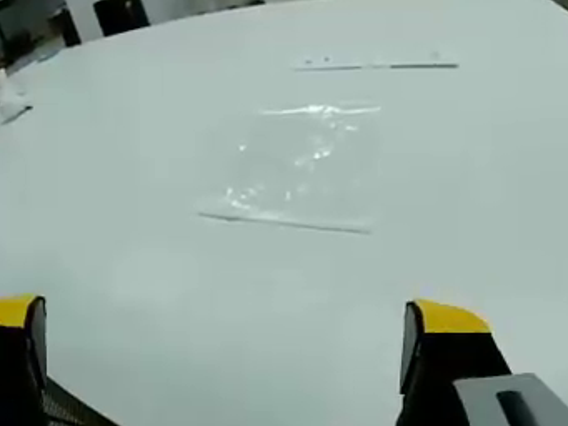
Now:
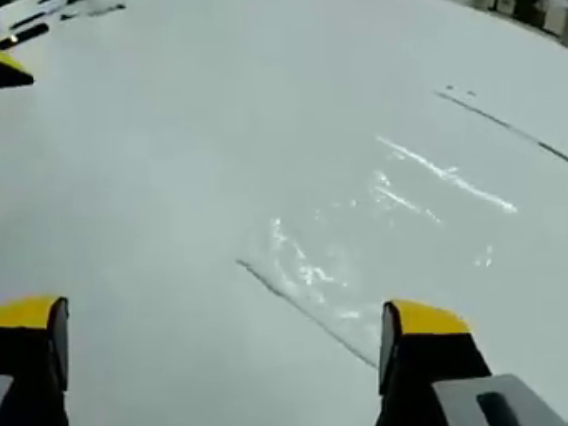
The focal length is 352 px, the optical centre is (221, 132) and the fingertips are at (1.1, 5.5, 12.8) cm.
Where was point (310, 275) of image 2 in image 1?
[244, 198]
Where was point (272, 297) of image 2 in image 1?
[234, 223]
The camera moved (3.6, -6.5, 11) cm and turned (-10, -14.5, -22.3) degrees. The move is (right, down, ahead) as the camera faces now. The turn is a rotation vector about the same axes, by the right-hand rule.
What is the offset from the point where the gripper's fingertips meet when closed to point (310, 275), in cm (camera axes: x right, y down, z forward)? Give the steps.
Match in image 1: (244, 198)
Lens distortion: too large to triangulate
Estimated depth ≈ 23.0 cm
Right of the camera ≈ 6.3 cm
Down from the camera ≈ 10.2 cm
From the fingertips = (right, down, depth) - fingertips = (6.3, 10.2, 23.0) - (1.1, 5.5, 12.8) = (5.2, 4.7, 10.2) cm
Between the fingers? no
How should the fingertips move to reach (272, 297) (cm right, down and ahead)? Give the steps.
Match in image 1: (234, 223)
Lens distortion: too large to triangulate
Estimated depth ≈ 22.0 cm
Right of the camera ≈ 3.5 cm
Down from the camera ≈ 11.2 cm
From the fingertips = (right, down, depth) - fingertips = (3.5, 11.2, 22.0) - (1.1, 5.5, 12.8) = (2.4, 5.7, 9.2) cm
Between the fingers? no
